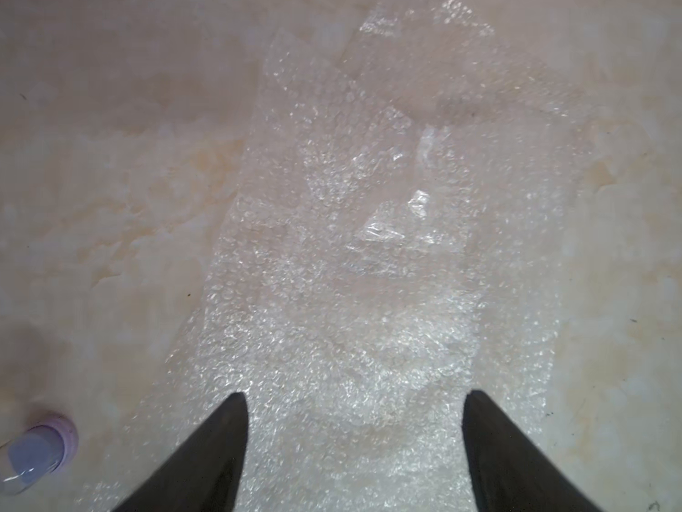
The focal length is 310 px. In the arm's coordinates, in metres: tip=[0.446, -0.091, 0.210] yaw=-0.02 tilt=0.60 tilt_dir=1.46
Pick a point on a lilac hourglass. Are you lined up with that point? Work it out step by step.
Lilac hourglass: pixel (30, 458)
Spot straight below the gripper: (341, 321)
Error right in the picture ≈ -0.248 m
Error up in the picture ≈ -0.095 m
Picture right, in the arm's axes = (cos(yaw), sin(yaw)) = (cos(-0.02), sin(-0.02)) = (1.000, -0.020)
Picture up, in the arm's axes = (-sin(yaw), cos(yaw)) = (0.020, 1.000)
Move = error right * picture right + error up * picture up = -0.248 * (1.000, -0.020) + (-0.095) * (0.020, 1.000) = (-0.250, -0.090) m
New position = tip + move = (0.446, -0.091) + (-0.250, -0.090) = (0.196, -0.181) m
Distance to move = sqrt((-0.250)^2 + (-0.090)^2) = 0.266 m
Lined up (within 0.02 m)? 0.266 >= 0.02, so no
